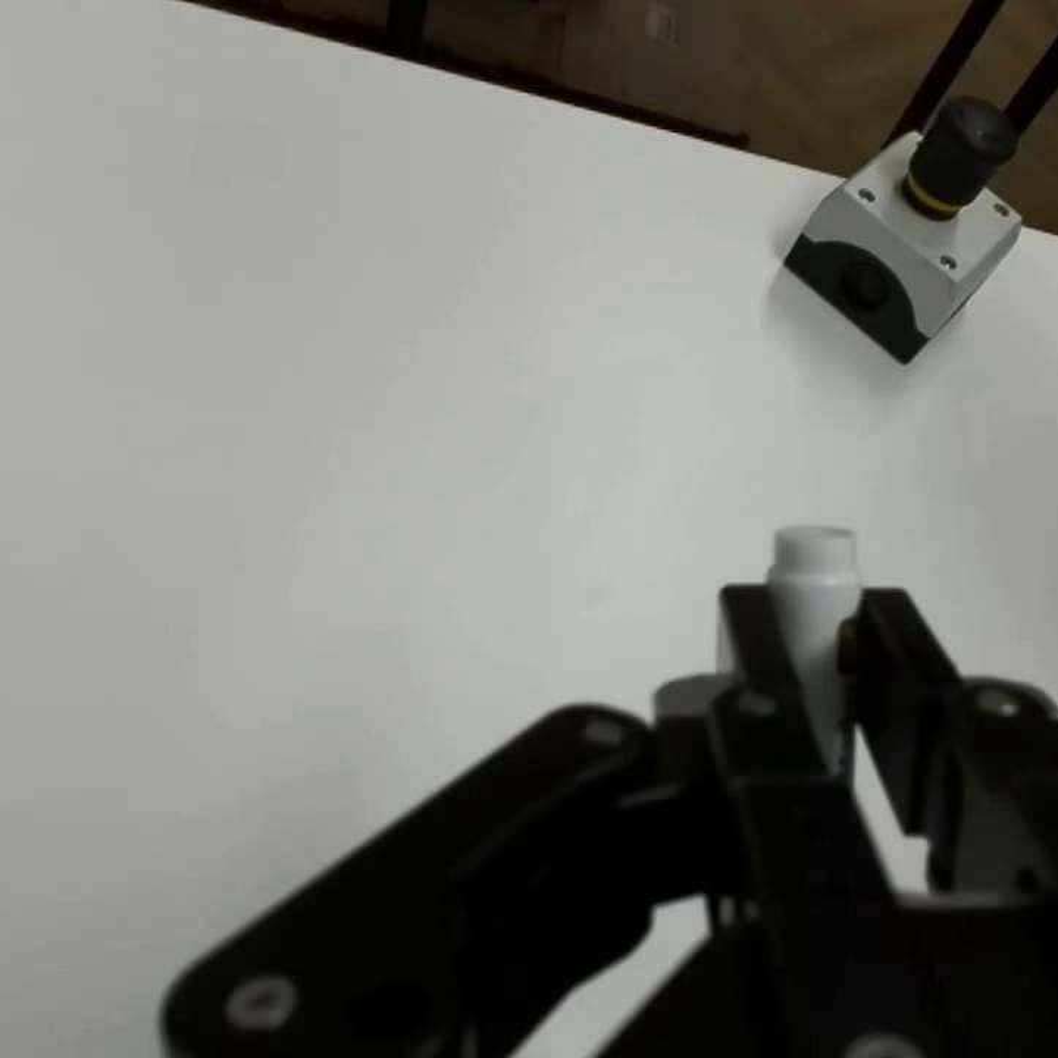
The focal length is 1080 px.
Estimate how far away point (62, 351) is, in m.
0.39
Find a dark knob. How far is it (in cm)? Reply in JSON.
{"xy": [957, 155], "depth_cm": 46.6}
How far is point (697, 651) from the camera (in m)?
0.41
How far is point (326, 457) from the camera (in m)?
0.41
